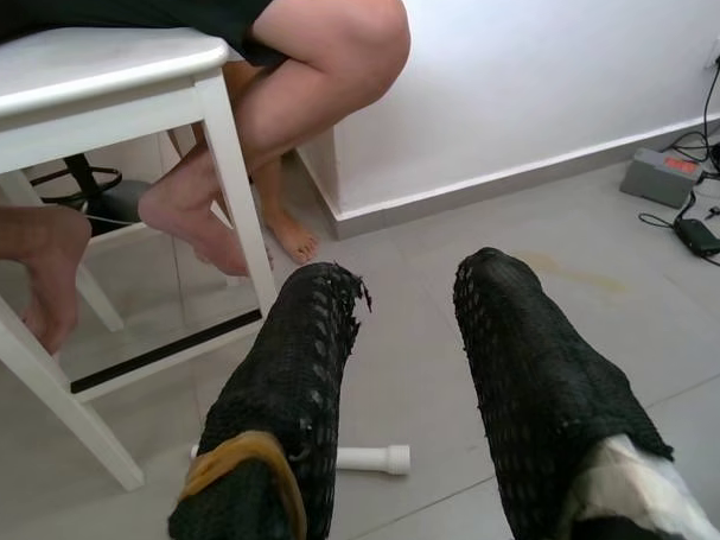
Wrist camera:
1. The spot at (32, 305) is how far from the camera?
It's 66 cm away.
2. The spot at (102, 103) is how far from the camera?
It's 44 cm away.
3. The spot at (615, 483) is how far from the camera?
It's 6 cm away.
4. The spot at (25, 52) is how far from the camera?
It's 47 cm away.
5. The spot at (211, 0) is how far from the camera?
It's 48 cm away.
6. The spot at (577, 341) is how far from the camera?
It's 7 cm away.
